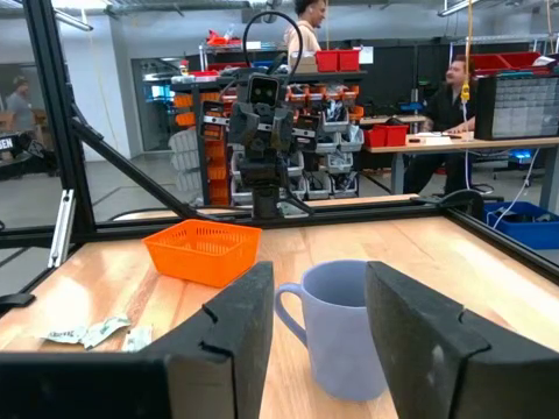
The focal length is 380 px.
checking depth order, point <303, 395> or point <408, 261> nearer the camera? point <303, 395>
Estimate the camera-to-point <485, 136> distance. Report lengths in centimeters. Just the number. 237.0
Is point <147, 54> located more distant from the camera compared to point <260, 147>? yes
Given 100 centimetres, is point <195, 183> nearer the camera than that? no
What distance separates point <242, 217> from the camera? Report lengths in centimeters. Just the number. 78.5
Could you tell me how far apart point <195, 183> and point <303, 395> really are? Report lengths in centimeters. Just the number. 255.7
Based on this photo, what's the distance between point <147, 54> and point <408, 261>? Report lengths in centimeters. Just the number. 520.6
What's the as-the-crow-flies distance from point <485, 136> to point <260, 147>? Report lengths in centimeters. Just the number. 223.8
